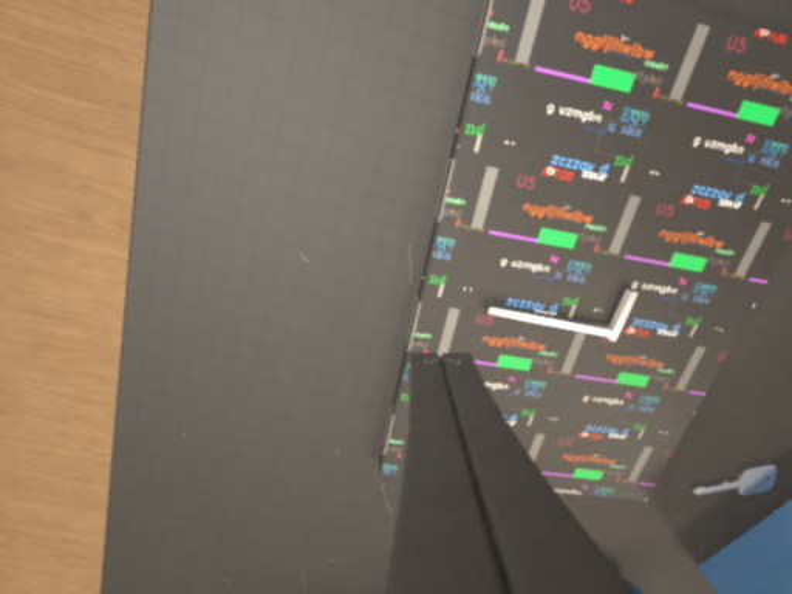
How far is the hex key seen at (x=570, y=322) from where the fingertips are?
0.128 metres
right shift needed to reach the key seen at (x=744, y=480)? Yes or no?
yes
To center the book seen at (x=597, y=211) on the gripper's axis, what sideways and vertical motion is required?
right by 0.081 metres; up by 0.018 metres
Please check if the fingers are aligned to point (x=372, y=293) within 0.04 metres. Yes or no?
yes
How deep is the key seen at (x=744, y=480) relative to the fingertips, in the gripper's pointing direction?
0.115 metres
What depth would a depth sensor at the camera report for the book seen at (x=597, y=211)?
0.195 metres
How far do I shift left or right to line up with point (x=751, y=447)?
right by 0.209 metres
